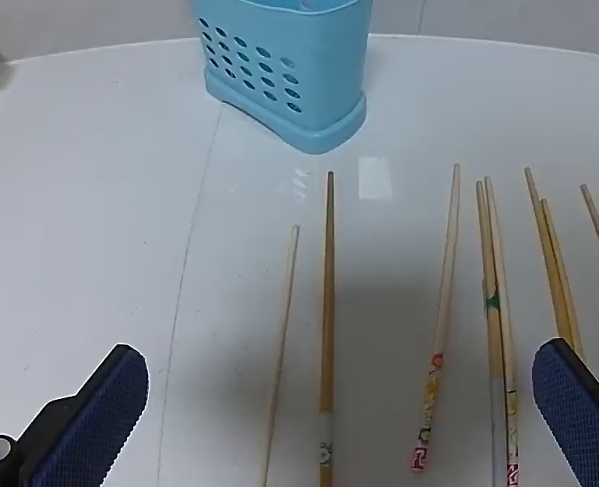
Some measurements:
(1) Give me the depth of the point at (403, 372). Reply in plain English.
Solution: The image puts the point at (403, 372) at a depth of 291 millimetres.
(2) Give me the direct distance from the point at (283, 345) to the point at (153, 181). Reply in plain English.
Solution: Between the point at (283, 345) and the point at (153, 181), the distance is 182 millimetres.
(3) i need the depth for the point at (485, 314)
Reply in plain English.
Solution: Seen from the camera, the point at (485, 314) lies at a depth of 307 millimetres.
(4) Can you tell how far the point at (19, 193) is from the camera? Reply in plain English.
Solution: The point at (19, 193) appears at a camera distance of 392 millimetres.
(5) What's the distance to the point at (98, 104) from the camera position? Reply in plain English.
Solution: The camera is separated from the point at (98, 104) by 451 millimetres.
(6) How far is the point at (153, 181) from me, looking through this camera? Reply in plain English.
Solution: From the viewpoint of this photo, the point at (153, 181) is 389 millimetres away.
